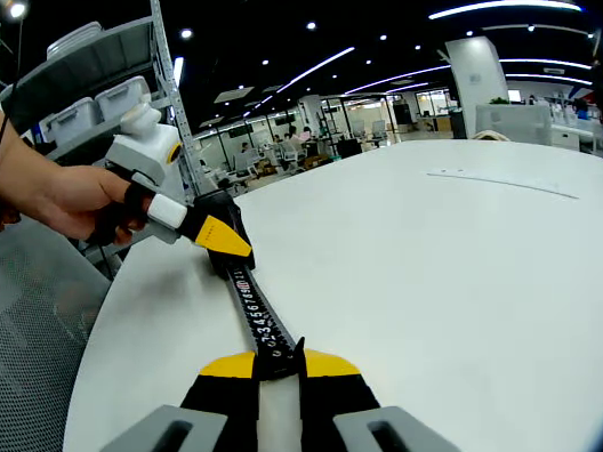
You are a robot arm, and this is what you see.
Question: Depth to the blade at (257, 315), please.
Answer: 14.8cm

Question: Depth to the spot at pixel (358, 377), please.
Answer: 7.6cm

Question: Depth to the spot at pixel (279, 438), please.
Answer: 7.7cm

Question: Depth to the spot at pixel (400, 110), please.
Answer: 507.0cm

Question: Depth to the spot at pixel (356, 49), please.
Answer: 404.8cm

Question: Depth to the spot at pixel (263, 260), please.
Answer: 25.7cm

